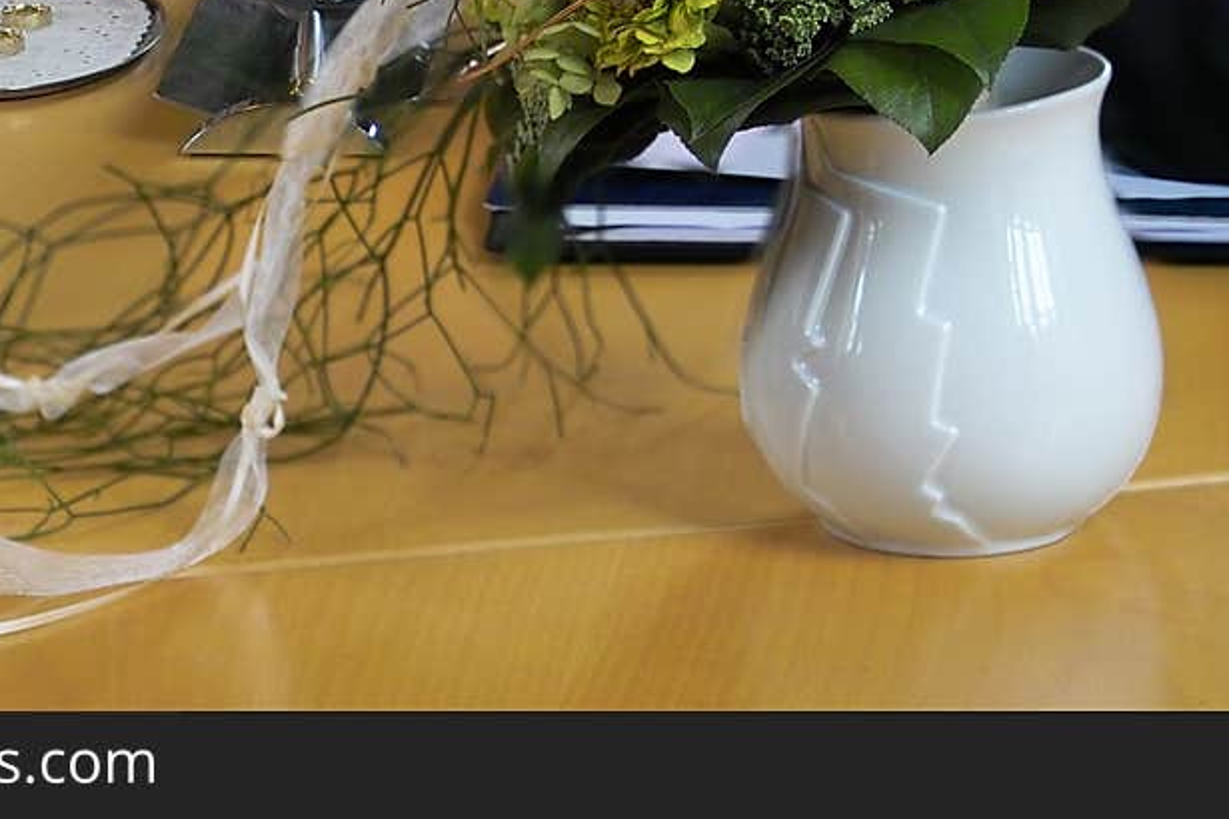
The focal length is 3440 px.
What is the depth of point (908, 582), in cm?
109.1
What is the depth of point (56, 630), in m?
1.109
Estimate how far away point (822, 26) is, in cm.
101.9
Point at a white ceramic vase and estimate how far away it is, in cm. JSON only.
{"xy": [954, 324], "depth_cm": 105.9}
